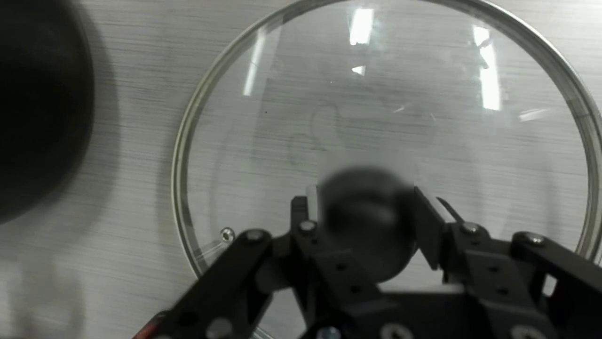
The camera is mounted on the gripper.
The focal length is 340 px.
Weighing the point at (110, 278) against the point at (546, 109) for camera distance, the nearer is the point at (546, 109).
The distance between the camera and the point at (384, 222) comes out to 15.3 centimetres.
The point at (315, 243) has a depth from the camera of 11.7 centimetres.
